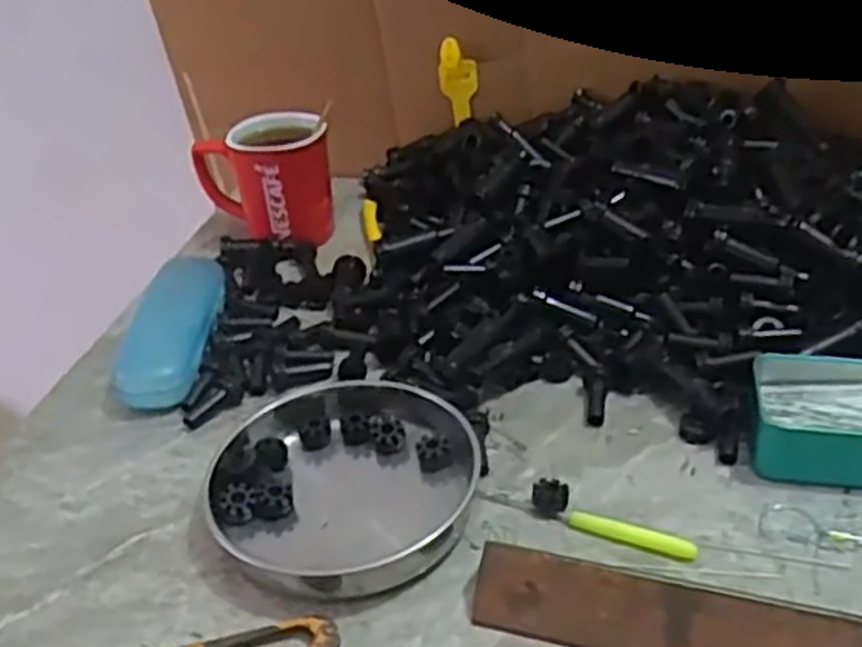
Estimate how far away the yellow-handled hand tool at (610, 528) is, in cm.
45.1
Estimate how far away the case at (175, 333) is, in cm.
60.8
